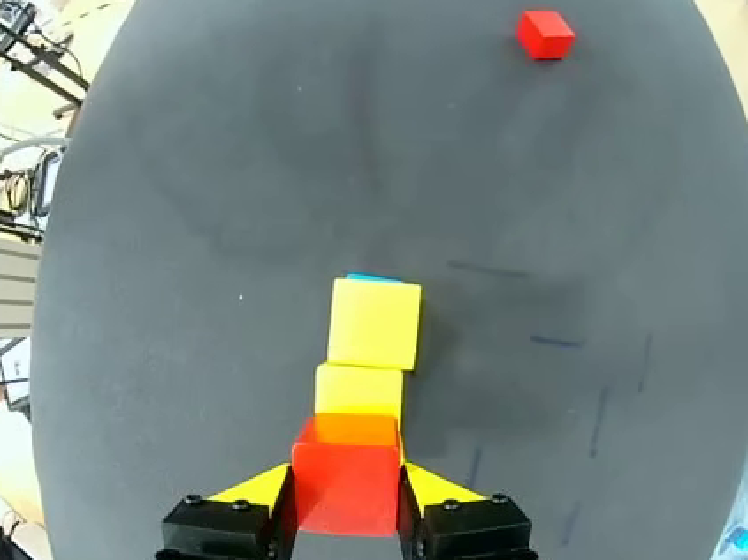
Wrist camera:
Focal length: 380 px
Question: Does the yellow cube located at [374, 324] fit in 70 millimeters of space side to side? Answer yes or no.
Answer: yes

